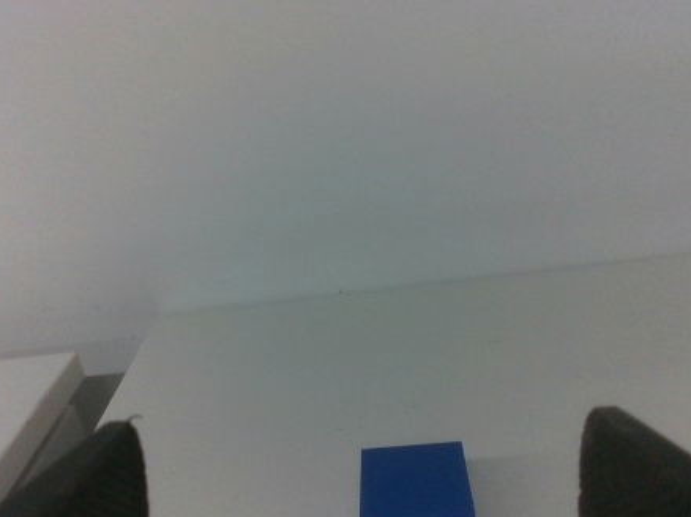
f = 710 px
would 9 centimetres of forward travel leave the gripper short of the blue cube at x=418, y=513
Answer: Yes.
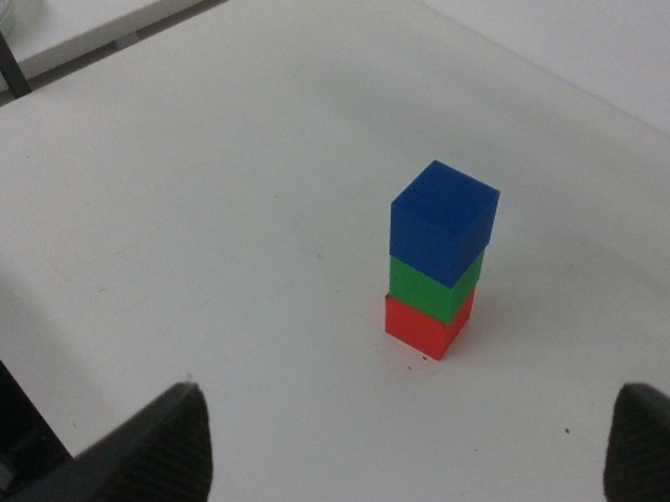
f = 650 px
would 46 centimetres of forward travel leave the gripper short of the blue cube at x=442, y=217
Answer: No.
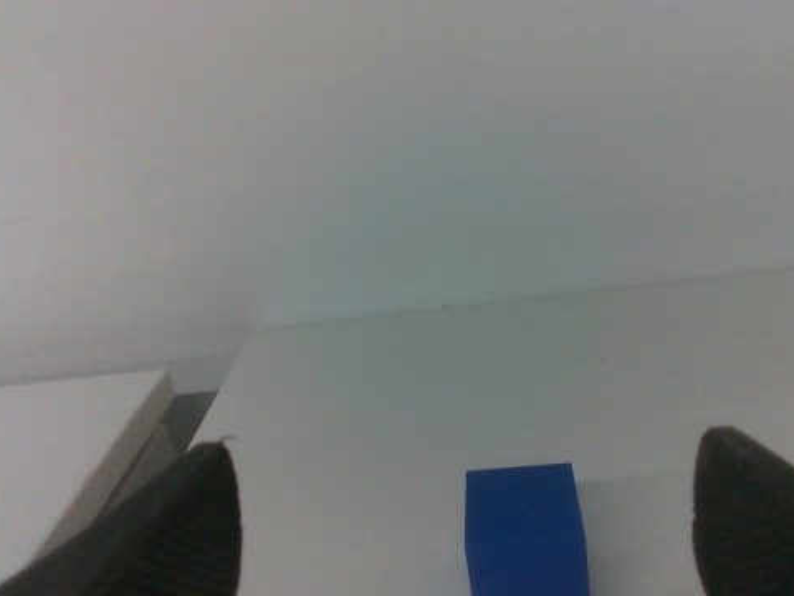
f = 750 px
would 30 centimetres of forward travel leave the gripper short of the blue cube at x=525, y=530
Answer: No.
